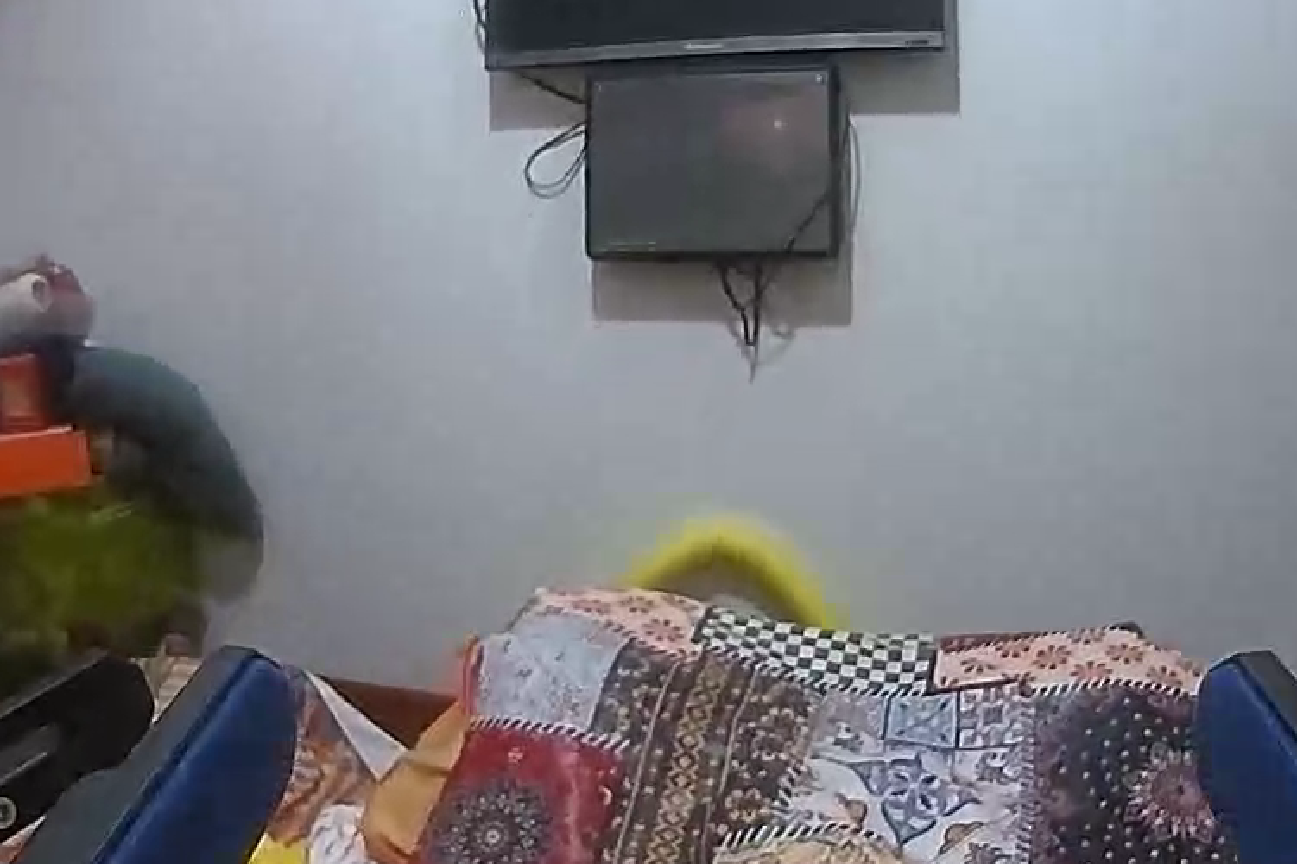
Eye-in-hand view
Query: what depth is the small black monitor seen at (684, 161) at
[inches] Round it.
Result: 62 inches
